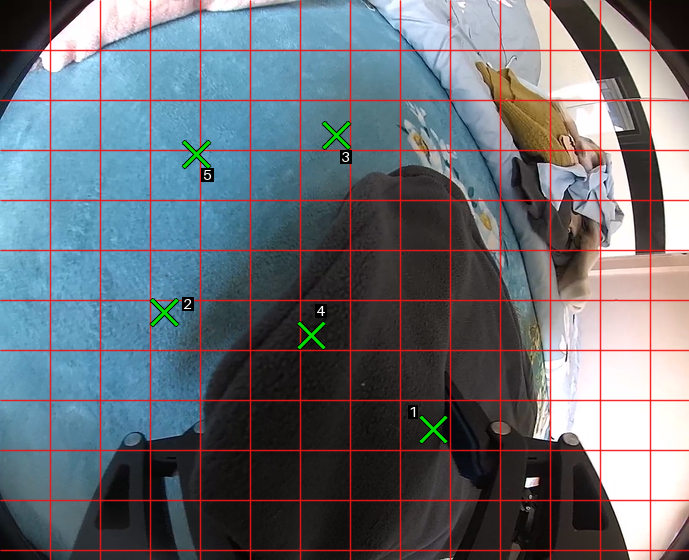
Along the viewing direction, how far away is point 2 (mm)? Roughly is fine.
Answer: 99mm
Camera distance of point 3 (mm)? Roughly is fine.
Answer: 163mm
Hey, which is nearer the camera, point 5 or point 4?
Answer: Point 4
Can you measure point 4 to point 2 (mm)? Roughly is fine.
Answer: 77mm
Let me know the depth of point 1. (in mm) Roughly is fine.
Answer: 84mm
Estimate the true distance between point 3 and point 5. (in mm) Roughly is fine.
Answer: 100mm
